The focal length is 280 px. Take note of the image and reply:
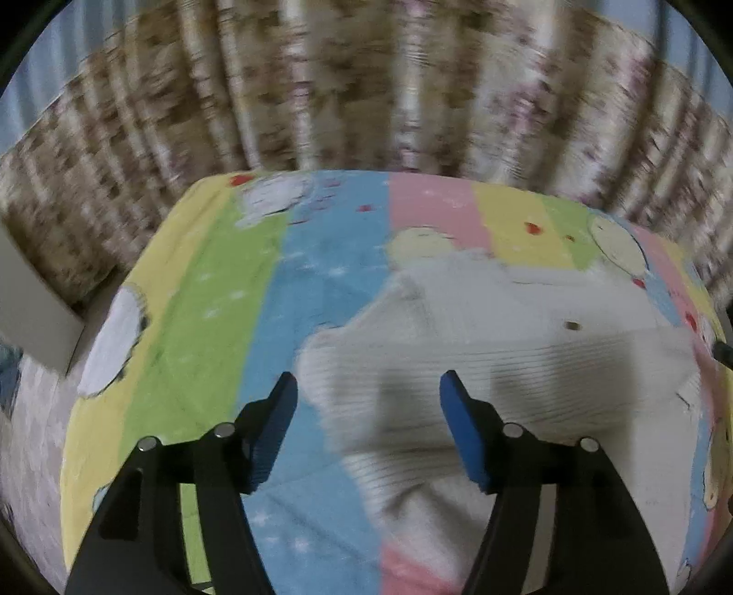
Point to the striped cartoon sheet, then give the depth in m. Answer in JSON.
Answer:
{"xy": [193, 293], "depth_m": 0.243}

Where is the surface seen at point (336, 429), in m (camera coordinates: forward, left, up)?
(0.176, 0.020, -0.088)

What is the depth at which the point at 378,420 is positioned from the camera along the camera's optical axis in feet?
0.57

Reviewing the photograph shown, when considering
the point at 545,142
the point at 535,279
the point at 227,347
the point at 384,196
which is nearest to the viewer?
the point at 227,347

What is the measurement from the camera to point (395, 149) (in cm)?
54.9

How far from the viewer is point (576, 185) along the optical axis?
18.97 inches

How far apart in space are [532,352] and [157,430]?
12.37 inches

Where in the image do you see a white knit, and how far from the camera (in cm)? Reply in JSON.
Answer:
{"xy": [481, 347], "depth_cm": 20.3}

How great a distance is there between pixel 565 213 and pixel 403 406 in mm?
373

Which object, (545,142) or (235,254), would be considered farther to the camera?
(545,142)

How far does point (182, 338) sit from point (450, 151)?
0.62 meters

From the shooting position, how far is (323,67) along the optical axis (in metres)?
0.36

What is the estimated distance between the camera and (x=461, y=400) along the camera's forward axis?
94 millimetres

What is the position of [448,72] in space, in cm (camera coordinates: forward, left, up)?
(38.4, -15.4, 43.0)

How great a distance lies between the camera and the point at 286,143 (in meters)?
0.55

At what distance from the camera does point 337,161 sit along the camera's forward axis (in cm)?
54.2

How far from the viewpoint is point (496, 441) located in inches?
2.77

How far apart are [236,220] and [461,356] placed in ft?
0.95

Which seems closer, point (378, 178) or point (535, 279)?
point (535, 279)
